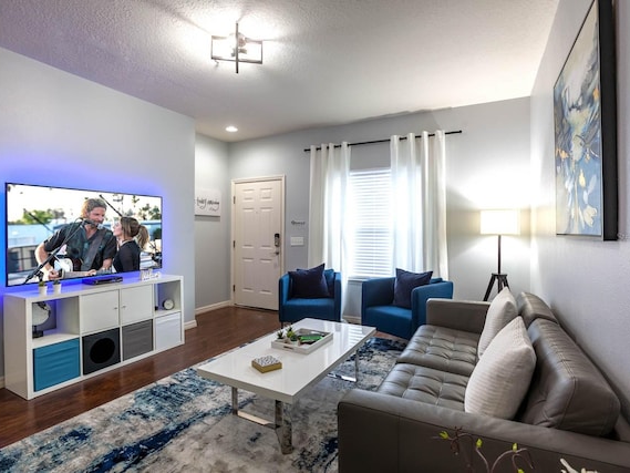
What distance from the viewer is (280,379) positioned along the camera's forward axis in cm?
195

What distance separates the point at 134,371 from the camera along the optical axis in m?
3.02

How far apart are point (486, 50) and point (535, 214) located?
5.20ft

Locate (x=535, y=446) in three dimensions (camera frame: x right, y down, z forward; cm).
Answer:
(67, 64, 107)

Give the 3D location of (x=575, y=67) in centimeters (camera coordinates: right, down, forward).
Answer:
(128, -83, 172)

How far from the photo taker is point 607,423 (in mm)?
1076

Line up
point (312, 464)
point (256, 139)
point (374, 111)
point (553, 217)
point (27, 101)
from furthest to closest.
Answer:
point (256, 139) > point (374, 111) > point (27, 101) > point (553, 217) > point (312, 464)

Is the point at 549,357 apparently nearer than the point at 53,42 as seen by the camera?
Yes

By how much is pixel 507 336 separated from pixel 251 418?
1597 mm

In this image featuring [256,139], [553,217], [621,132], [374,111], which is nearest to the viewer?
[621,132]

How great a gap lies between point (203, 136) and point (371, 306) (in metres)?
3.53

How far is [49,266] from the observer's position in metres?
2.86

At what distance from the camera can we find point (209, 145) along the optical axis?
5300mm

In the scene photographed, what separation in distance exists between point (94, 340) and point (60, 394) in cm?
47

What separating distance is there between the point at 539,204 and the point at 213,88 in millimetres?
3259

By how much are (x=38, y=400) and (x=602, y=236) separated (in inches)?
140

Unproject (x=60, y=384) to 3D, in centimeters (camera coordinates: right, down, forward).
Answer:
(-201, 117, 268)

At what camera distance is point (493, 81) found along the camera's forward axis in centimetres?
338

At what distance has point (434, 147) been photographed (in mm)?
4108

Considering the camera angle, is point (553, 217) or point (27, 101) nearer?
point (553, 217)

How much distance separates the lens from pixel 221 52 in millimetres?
2731

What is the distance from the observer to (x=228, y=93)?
358 centimetres

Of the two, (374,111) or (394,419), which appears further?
(374,111)
